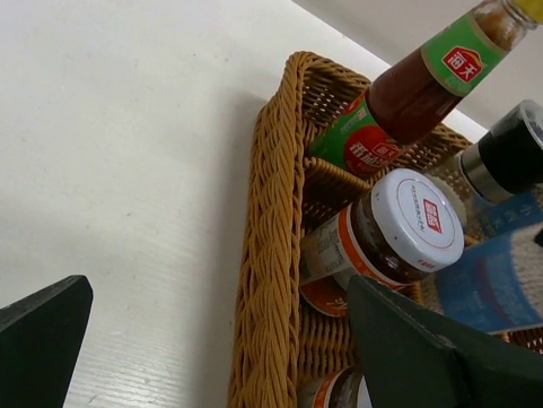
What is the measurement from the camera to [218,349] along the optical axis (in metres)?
0.253

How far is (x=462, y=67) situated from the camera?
0.890 feet

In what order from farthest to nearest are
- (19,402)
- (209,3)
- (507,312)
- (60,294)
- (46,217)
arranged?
1. (209,3)
2. (507,312)
3. (46,217)
4. (60,294)
5. (19,402)

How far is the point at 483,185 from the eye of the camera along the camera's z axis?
1.119 feet

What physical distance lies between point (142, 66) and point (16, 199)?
157 millimetres

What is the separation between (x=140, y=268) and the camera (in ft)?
0.830

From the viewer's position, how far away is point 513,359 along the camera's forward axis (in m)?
0.077

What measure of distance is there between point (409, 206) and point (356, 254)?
1.54 inches

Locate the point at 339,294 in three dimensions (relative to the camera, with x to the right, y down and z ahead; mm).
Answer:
(42, 56, 274)

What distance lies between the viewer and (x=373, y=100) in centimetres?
30.8

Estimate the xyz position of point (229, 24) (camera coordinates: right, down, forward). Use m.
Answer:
(-0.042, -0.175, 0.441)

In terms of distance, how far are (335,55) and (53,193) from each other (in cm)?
38.1

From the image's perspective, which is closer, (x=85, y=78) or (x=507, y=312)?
(x=507, y=312)

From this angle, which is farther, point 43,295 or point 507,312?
point 507,312

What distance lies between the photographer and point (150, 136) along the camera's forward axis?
310 millimetres

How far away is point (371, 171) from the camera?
0.335 m

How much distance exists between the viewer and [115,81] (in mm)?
318

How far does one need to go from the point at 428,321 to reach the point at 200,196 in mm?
225

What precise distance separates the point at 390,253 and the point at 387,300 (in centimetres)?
13.0

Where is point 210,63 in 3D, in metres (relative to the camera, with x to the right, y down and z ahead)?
(-0.054, -0.122, 0.391)

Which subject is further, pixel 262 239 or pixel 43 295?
pixel 262 239

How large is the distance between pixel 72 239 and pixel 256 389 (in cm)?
13.0

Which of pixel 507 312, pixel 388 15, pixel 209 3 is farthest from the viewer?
pixel 388 15
